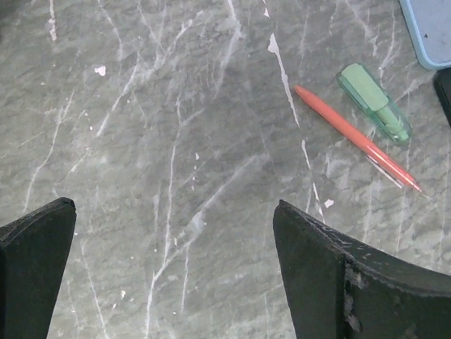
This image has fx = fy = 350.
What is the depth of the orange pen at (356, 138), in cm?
31.5
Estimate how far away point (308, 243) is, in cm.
10.4
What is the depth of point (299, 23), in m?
0.35
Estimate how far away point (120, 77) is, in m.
0.36
